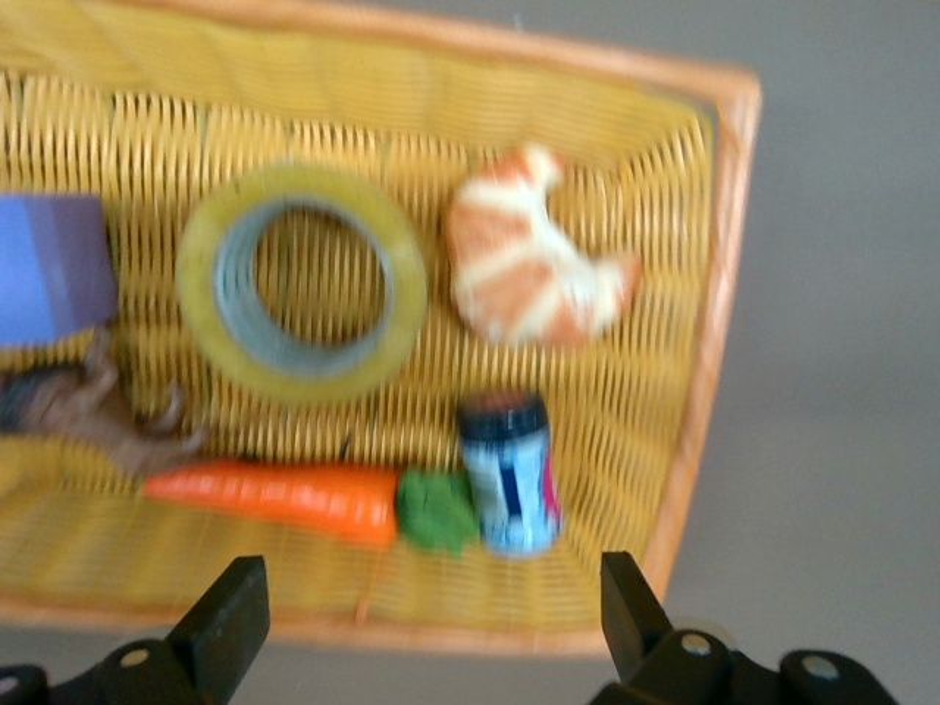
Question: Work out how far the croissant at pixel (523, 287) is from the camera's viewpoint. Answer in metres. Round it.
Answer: About 0.26 m.

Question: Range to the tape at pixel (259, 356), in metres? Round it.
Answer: About 0.27 m from the camera.

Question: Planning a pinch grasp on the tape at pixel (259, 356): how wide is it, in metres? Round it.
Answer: 0.11 m or so.

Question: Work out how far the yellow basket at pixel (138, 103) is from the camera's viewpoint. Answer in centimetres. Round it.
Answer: The depth is 27 cm.

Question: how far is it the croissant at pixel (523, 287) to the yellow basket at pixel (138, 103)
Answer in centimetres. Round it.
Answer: Just about 21 cm.

